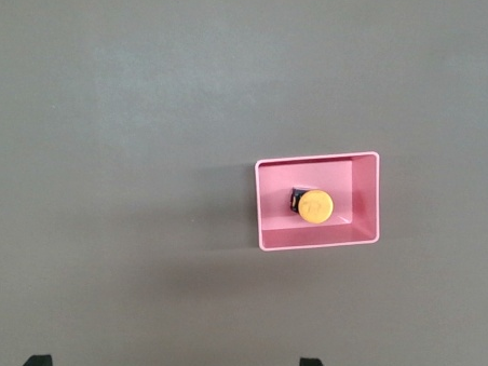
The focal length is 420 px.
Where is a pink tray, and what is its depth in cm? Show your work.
Pixel: (348, 176)
Opposite edges: (257, 205), (378, 197)
Size in the image = sqrt((378 - 257)^2 + (205 - 197)^2) = 121 px
Actual size ≈ 15.1 cm
Depth = focal length * actual size / size in the image = 420 * 15.1 / 121 = 52.4 cm
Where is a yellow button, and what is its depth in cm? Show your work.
Pixel: (316, 204)
Opposite edges: (298, 206), (333, 206)
Size in the image = 333 - 298 = 35 px
Actual size ≈ 3.9 cm
Depth = focal length * actual size / size in the image = 420 * 3.9 / 35 = 46.8 cm
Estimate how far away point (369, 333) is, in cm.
59.3
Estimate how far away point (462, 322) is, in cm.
59.2
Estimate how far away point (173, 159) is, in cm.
54.8
